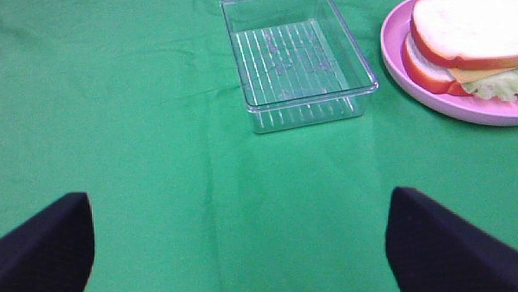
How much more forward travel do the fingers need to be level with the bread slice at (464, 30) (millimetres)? About 344 millimeters along the axis.
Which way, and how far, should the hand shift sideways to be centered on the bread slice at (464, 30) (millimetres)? Probably 240 millimeters right.
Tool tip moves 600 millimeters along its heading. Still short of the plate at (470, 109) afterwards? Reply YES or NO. NO
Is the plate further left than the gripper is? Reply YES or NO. NO
